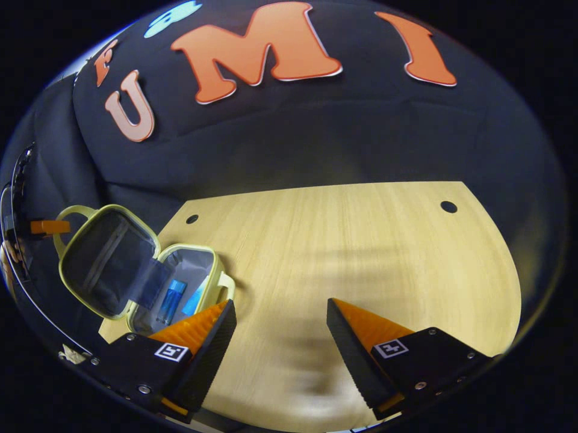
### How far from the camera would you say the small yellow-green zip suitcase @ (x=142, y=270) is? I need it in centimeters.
40.6 cm

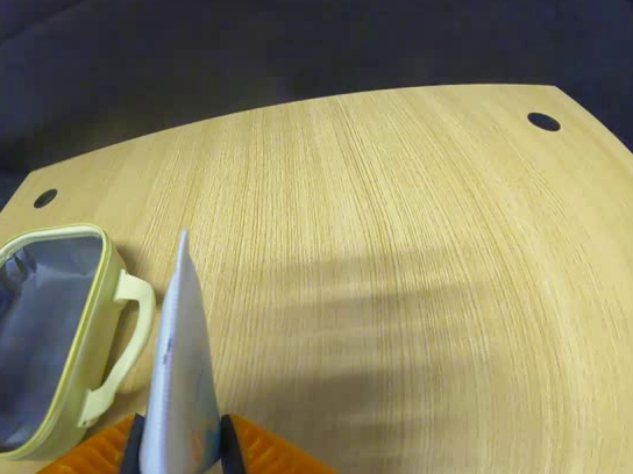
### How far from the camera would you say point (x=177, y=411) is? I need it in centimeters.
9.8 cm

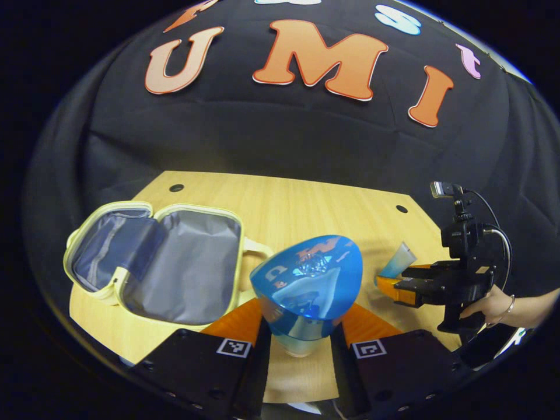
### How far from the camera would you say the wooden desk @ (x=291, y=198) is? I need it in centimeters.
60.6 cm

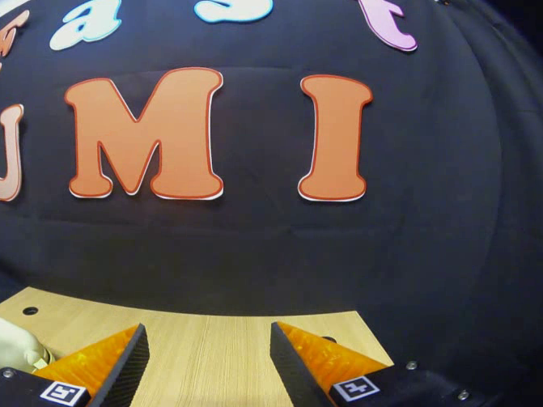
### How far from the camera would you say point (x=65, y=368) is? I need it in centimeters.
6.5 cm

